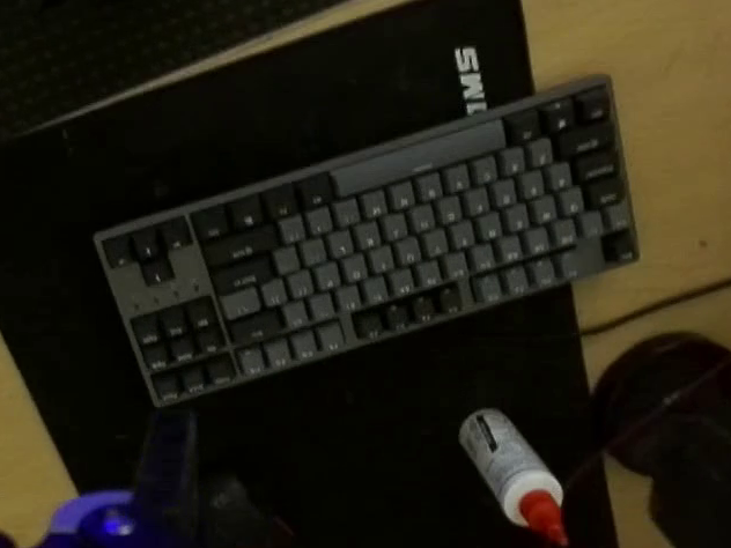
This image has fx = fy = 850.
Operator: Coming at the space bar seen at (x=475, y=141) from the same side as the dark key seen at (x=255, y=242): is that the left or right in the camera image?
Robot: left
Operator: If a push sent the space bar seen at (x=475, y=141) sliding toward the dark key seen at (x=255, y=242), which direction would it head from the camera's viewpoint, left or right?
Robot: left
